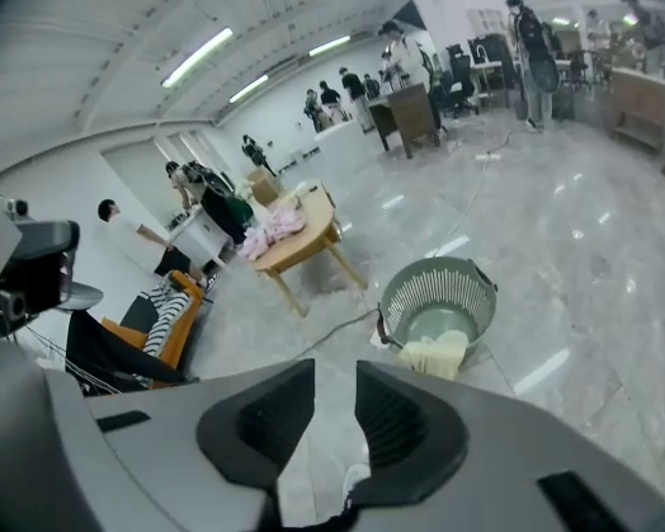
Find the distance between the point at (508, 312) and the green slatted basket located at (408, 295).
0.45 m
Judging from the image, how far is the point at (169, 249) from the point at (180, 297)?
0.68 m
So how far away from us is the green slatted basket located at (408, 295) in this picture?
0.73 m
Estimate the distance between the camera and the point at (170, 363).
1.24 m
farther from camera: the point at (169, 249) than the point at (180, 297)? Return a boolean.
true
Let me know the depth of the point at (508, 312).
0.62 m
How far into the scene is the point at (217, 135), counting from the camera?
4.34 m
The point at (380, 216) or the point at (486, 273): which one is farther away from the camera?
the point at (380, 216)
